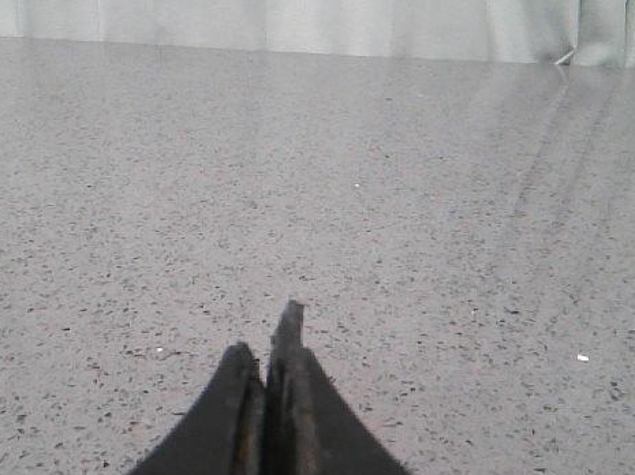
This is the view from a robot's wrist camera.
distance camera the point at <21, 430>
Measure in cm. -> About 20.5 cm from the camera.
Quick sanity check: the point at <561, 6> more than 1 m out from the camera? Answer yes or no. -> No
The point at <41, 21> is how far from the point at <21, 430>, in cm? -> ~64.9 cm
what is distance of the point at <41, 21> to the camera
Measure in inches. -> That's 29.0 in.
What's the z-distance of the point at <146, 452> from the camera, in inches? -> The point at <146, 452> sits about 7.9 in away.
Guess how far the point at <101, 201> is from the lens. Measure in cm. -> It's about 36.3 cm away.
